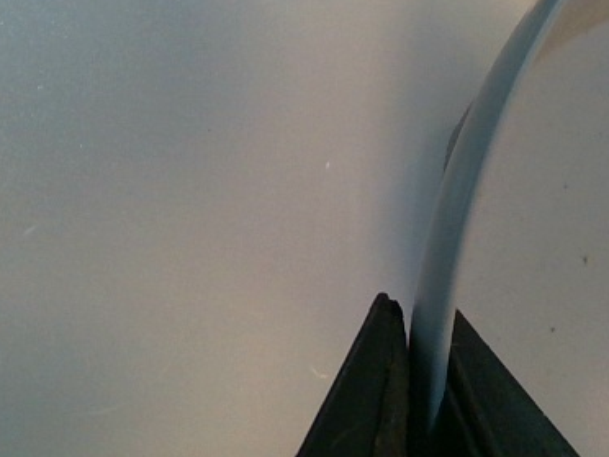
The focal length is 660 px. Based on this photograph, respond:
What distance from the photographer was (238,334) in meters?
0.410

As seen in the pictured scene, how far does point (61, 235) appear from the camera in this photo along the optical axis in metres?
0.365

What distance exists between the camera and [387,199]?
48.4cm

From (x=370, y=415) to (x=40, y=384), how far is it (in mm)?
315

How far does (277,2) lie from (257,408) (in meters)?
0.277

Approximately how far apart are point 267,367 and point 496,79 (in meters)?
0.349

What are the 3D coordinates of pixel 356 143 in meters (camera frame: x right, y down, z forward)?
(0.038, -0.063, 0.477)

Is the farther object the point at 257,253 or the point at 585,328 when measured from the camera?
the point at 257,253

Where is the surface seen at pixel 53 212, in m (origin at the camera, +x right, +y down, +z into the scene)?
(-0.136, -0.009, 0.364)

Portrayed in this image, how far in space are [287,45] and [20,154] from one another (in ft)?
0.642

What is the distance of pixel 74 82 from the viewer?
38.0 cm

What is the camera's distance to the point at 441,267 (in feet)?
0.286

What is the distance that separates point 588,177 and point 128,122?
1.043 feet

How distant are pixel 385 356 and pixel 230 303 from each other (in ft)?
1.092

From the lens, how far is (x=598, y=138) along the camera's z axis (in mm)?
126

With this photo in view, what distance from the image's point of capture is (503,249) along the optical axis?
115 mm

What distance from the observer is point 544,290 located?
121mm

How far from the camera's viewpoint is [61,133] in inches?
14.66

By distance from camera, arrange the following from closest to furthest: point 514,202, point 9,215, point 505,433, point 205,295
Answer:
point 505,433, point 514,202, point 9,215, point 205,295

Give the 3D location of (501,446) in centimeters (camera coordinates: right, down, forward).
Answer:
(2.1, 2.3, 7.1)

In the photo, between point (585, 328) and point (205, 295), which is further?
point (205, 295)

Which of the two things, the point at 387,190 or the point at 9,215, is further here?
the point at 387,190

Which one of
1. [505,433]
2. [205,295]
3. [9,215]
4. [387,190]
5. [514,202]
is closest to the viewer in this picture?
[505,433]
